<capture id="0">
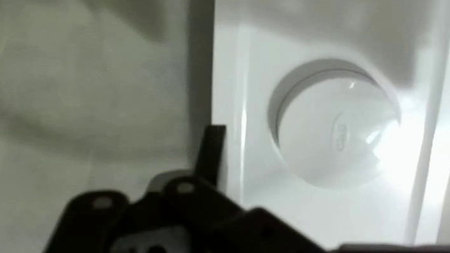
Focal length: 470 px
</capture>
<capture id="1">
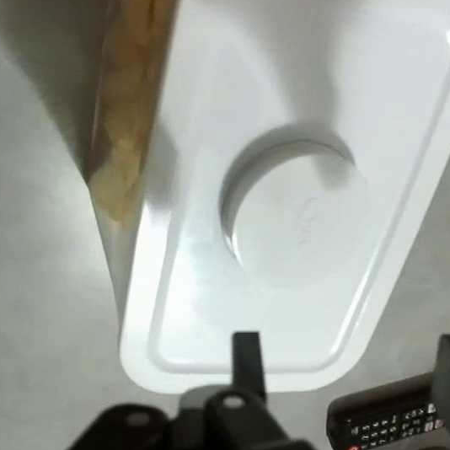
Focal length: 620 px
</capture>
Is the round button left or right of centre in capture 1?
Right.
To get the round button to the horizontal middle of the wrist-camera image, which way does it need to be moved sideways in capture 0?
Left.
